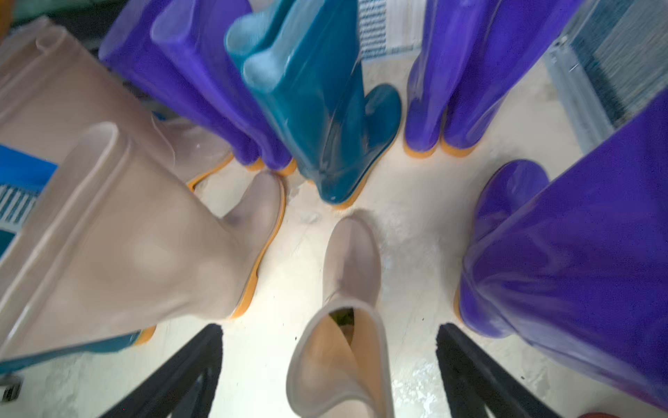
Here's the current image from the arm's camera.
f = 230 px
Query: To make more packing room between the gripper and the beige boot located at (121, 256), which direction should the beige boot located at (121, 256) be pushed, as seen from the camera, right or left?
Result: Left
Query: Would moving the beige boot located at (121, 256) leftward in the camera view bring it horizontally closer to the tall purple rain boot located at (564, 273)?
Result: No
